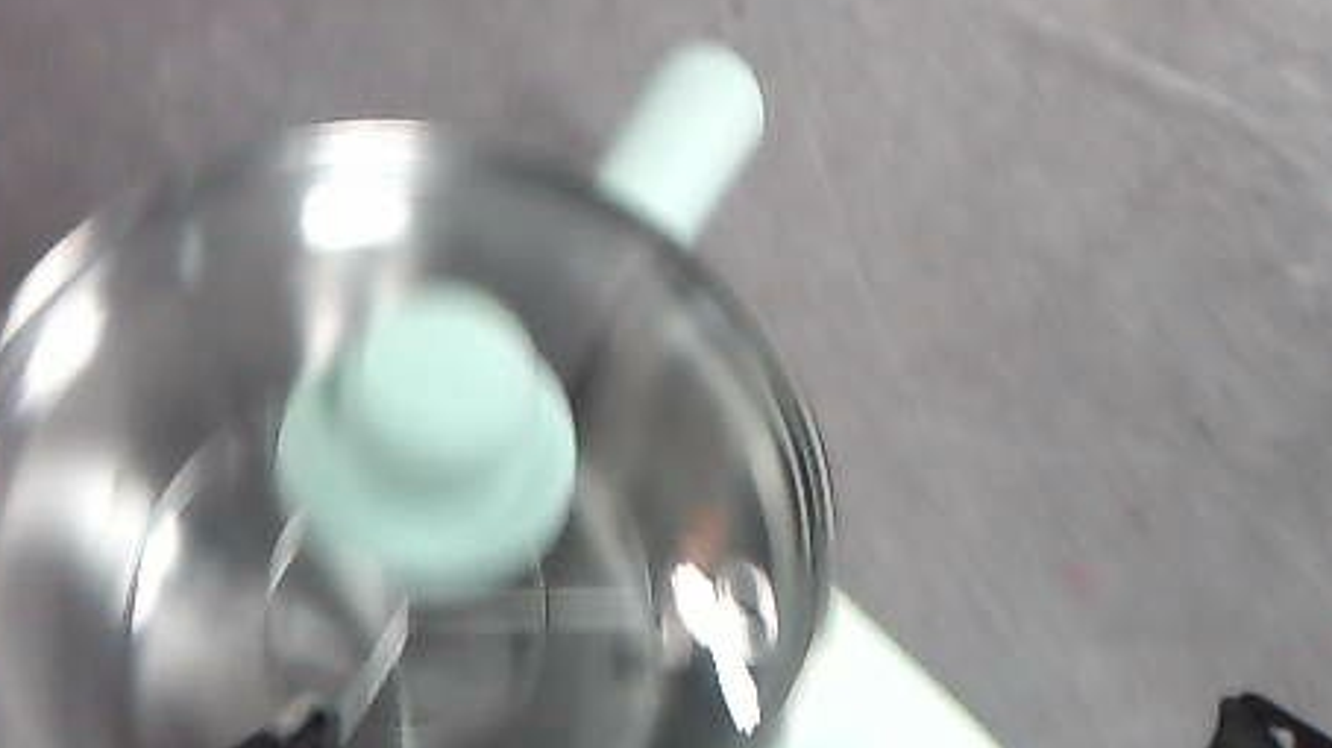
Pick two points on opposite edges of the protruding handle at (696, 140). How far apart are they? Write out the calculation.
Actual size ≈ 3.0 cm
Edges: (638, 104), (740, 168)
Apparent size = √((740 − 638)² + (168 − 104)²) = 120 px
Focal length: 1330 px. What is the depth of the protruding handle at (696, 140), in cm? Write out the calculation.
Distance = focal length × actual size / apparent size = 1330 × 3.0 / 120 = 33.2 cm
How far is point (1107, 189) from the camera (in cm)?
54.3
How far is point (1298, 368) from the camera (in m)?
0.525
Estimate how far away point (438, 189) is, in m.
0.270
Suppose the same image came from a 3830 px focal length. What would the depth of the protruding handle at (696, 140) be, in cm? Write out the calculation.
Distance = focal length × actual size / apparent size = 3830 × 3.0 / 120 = 95.8 cm
